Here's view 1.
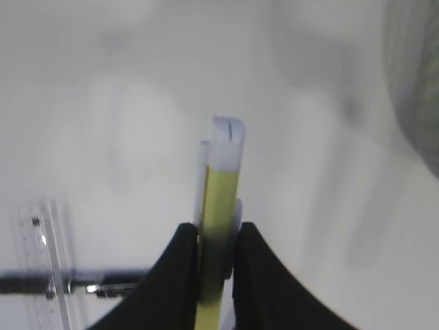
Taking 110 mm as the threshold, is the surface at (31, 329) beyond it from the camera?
Yes
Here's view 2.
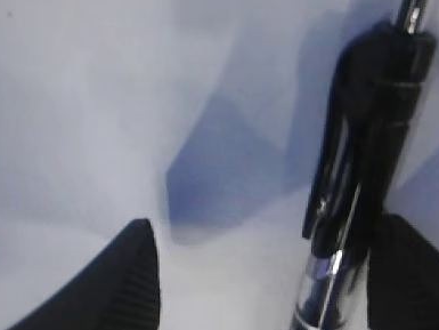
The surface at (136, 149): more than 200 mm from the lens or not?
No
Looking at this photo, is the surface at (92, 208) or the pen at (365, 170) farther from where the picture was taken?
The surface at (92, 208)
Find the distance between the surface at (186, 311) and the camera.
146 mm
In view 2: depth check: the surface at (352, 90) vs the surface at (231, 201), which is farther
The surface at (231, 201)
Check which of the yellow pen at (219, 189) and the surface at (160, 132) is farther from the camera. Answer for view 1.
The surface at (160, 132)
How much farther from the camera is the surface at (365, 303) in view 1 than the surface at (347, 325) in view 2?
106 mm
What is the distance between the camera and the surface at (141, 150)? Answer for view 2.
125 mm
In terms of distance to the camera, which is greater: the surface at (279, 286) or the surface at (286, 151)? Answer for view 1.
The surface at (286, 151)
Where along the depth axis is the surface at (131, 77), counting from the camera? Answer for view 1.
252 mm
